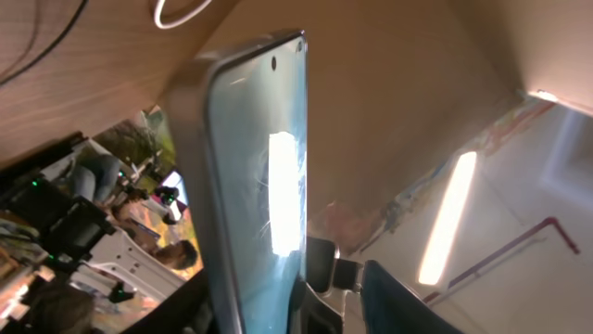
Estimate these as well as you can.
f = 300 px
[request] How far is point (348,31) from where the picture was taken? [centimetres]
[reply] 82.5 cm.
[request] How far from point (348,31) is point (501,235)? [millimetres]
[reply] 2162 mm.
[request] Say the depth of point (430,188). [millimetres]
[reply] 2771 mm.
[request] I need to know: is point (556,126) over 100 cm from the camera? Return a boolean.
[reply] True
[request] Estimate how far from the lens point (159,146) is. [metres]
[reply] 2.366 m.
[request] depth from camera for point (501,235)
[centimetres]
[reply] 222.8 cm.
